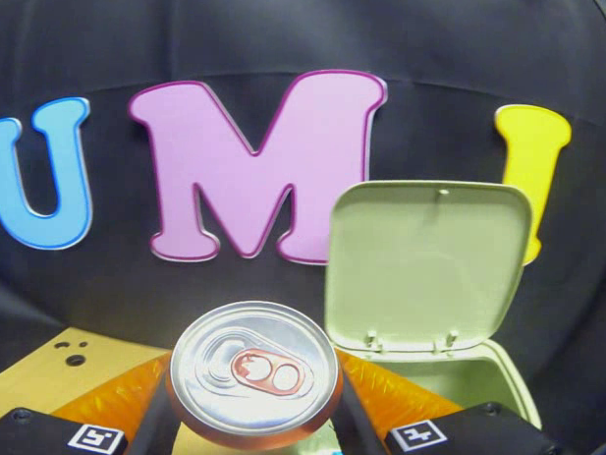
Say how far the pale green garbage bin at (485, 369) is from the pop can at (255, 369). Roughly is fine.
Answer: 29 centimetres.
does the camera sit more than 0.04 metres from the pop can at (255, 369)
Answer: Yes.
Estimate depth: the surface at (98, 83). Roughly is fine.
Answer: 34 centimetres.
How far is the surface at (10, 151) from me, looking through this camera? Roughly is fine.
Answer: 36 centimetres.
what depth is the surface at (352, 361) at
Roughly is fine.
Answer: 13 centimetres.
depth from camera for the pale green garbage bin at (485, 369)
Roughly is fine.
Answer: 26 centimetres.
